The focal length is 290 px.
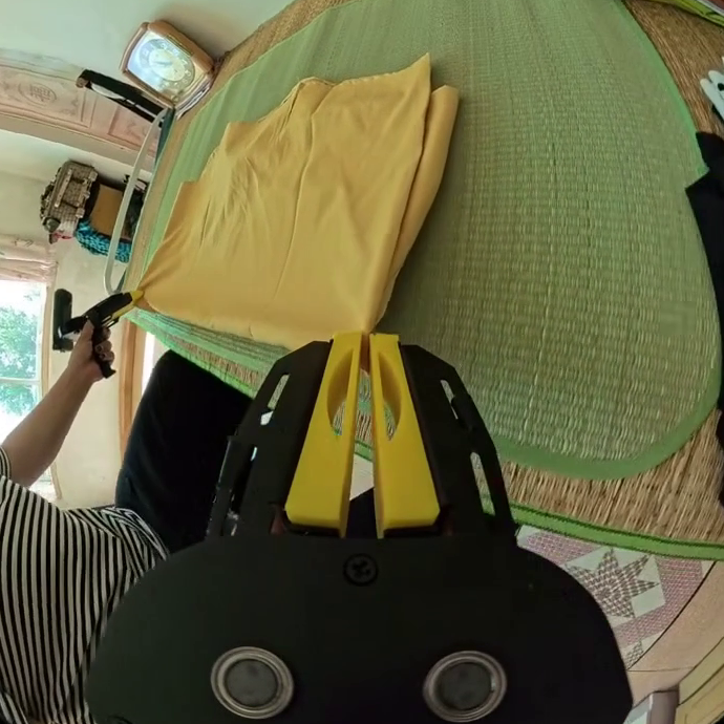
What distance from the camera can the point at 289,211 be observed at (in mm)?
314

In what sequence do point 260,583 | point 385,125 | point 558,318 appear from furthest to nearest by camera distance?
point 385,125
point 558,318
point 260,583

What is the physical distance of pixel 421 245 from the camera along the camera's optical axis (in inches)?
9.34

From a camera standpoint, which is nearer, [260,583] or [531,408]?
[260,583]

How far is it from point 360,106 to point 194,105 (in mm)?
1035

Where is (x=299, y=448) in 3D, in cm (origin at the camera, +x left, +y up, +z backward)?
(1.6, -2.3, -7.4)

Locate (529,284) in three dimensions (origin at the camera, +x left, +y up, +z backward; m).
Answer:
(-0.120, 0.054, -0.186)

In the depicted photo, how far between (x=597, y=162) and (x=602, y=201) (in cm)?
3.7

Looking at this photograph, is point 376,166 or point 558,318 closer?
point 558,318

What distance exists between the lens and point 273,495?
6.4 centimetres

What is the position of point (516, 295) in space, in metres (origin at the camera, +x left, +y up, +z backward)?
(-0.112, 0.047, -0.191)

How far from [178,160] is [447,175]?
0.96 m

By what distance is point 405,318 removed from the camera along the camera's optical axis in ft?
0.79

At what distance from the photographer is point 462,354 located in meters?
0.21

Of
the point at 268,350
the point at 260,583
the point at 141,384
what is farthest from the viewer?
the point at 141,384

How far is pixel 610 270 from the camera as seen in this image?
0.15 metres

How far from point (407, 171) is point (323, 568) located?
0.870 ft

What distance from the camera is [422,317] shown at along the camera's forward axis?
0.768ft

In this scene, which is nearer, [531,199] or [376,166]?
[531,199]

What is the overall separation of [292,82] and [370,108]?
28.2cm

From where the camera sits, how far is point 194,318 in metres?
0.41

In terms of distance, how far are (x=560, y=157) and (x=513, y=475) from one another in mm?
247

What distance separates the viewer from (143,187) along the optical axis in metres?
1.77
